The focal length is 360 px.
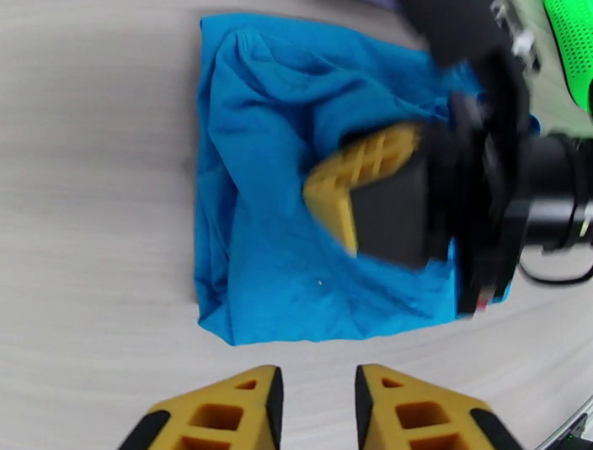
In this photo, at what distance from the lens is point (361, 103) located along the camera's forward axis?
0.180 metres

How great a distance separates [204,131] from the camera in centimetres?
18.3

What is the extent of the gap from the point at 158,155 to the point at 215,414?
155mm

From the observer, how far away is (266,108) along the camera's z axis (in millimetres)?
183

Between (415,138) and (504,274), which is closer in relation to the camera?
(504,274)

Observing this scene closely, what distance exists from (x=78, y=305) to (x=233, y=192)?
11.3 cm

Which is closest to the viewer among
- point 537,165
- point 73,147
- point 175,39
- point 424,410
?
point 424,410

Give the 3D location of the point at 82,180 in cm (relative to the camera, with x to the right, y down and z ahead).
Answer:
(-12.2, -2.4, 17.1)

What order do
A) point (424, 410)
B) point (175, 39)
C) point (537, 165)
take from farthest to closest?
point (175, 39) > point (537, 165) > point (424, 410)

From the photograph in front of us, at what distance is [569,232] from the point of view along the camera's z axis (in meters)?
0.125

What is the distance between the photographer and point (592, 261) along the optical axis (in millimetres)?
388

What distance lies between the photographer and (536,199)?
125mm

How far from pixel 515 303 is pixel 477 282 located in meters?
0.227

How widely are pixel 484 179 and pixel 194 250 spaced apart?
15.2cm

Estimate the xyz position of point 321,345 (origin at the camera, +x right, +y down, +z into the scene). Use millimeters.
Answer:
(16, 78, 220)

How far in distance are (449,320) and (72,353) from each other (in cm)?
25.9

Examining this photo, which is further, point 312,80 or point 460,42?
point 312,80

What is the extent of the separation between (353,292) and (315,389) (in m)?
0.074

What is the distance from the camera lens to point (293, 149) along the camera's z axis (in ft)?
0.606

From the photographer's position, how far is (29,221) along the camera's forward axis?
158 millimetres

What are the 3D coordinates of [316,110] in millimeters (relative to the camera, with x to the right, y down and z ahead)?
(11, -63, 189)

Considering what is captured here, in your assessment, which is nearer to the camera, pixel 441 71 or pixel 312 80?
pixel 441 71

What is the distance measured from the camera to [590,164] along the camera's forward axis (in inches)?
4.68
